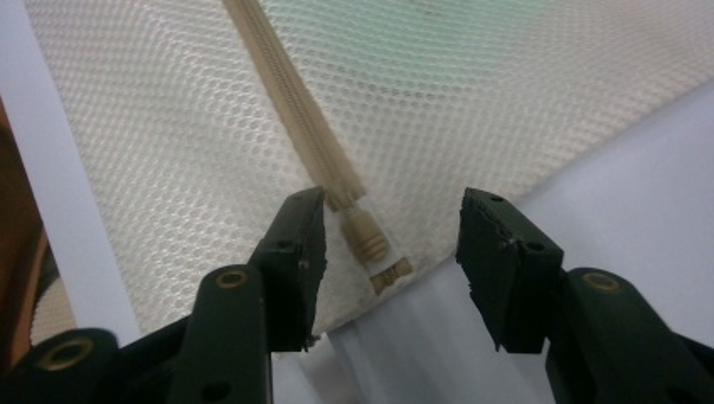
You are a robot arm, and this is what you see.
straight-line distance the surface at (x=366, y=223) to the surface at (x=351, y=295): 1 inch
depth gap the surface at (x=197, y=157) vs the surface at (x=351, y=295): 1 inch
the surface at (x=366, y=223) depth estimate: 5 inches
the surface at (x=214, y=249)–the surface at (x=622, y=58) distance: 8 inches
